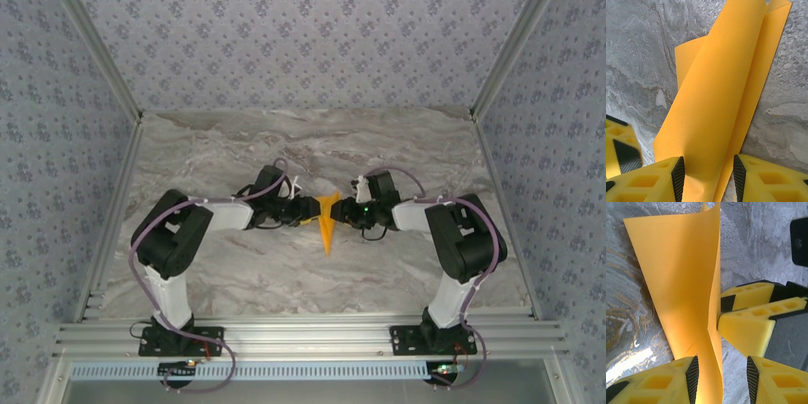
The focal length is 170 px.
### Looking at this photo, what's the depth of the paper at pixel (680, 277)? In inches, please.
4.7 inches.

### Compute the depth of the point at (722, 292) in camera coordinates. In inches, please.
6.8 inches.

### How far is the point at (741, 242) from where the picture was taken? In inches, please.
7.5 inches.

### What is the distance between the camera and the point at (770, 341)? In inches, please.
4.0 inches.

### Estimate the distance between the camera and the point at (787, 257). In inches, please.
13.9 inches.

